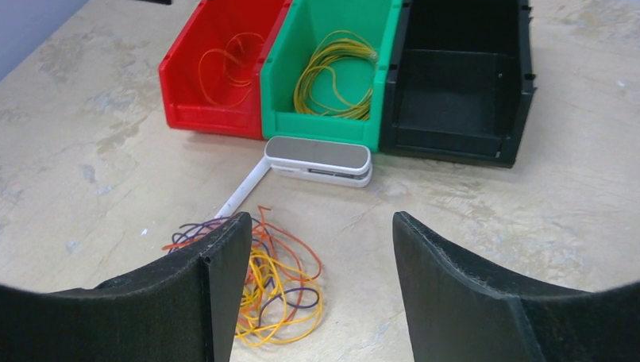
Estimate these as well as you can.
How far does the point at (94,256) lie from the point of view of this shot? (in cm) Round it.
About 36 cm from the camera.
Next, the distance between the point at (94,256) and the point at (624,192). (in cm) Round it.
approx 52 cm
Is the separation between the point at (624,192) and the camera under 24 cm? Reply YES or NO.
NO
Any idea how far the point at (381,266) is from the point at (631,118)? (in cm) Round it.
Just about 29 cm.
